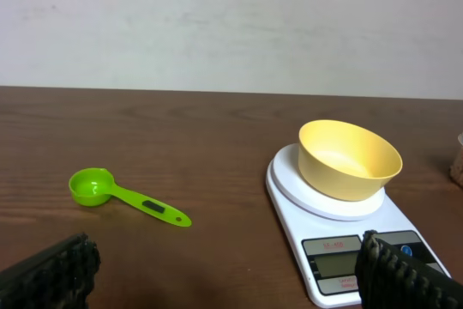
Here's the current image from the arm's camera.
Query: sideways move needed to align with the scale at column 324, row 225? Tell me briefly.
Result: About 10.2 centimetres to the right.
Query: Distance from the jaw tips to the scale at column 324, row 225 along the approach axis? Tell me briefly.
Result: Looks like 16.4 centimetres.
